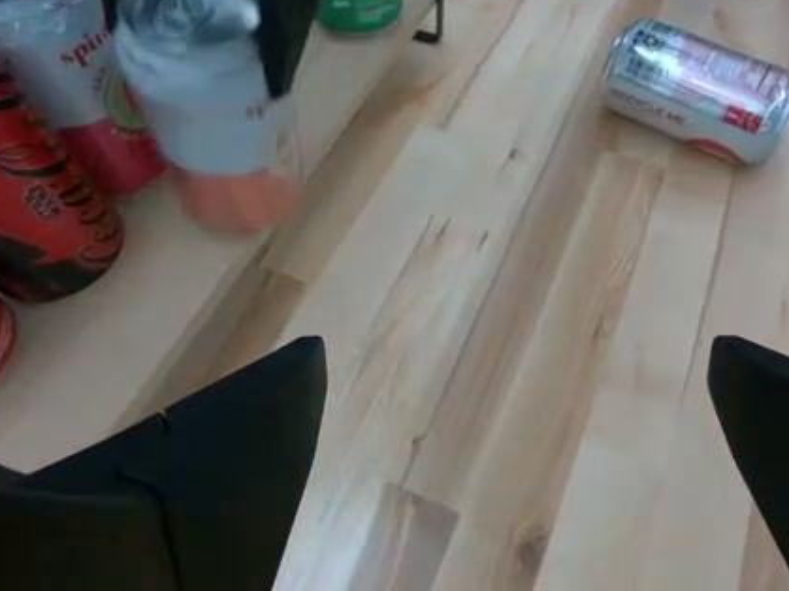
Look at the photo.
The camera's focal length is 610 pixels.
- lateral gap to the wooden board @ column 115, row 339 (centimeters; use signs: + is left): +17.6
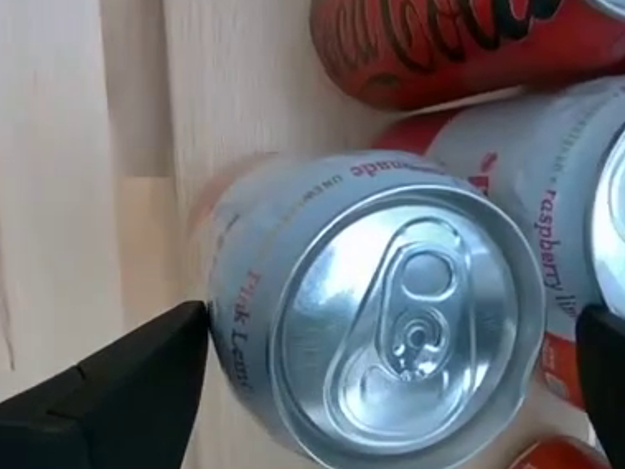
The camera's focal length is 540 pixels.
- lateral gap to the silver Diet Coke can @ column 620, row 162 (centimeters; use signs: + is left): -4.3
